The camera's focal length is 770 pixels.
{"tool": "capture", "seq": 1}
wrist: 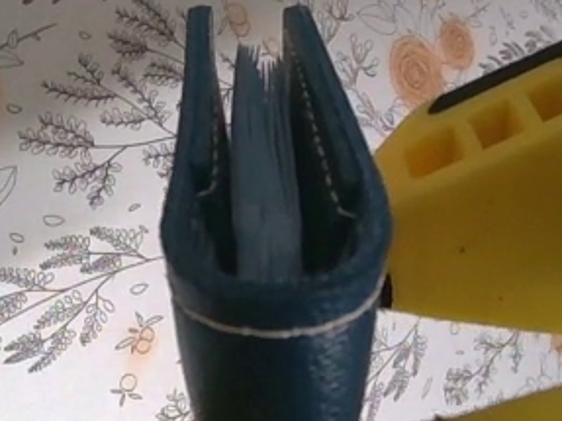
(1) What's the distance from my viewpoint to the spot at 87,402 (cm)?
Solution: The distance from the camera to the spot at 87,402 is 23.9 centimetres.
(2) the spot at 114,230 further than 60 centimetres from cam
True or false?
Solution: False.
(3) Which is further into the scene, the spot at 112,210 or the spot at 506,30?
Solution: Between the spot at 112,210 and the spot at 506,30, the object deeper in the scene is the spot at 506,30.
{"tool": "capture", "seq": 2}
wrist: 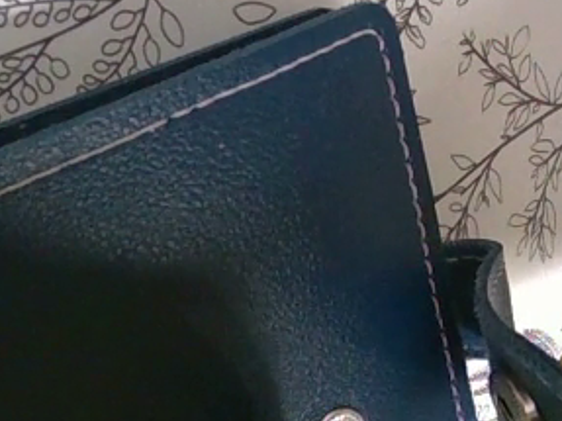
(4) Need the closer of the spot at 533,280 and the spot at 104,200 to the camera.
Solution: Between the spot at 533,280 and the spot at 104,200, the one that comes first in depth is the spot at 104,200.
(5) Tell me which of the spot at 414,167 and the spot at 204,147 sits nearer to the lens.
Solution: When the spot at 414,167 and the spot at 204,147 are compared by distance to the camera, the closer is the spot at 204,147.
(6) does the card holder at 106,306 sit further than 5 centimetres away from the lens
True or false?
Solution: True.
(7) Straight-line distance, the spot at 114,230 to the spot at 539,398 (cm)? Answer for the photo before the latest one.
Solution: The vector from the spot at 114,230 to the spot at 539,398 has a length of 18.4 centimetres.
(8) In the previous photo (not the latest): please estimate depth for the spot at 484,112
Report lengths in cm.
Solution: Measured from the camera, the spot at 484,112 is 13.5 centimetres away.
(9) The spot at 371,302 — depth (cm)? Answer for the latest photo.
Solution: The scene depth at the spot at 371,302 is 10.0 centimetres.
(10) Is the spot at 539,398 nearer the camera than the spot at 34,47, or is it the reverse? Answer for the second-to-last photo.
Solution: The spot at 539,398 and the spot at 34,47 differ in depth, and the closer of them is the spot at 539,398.
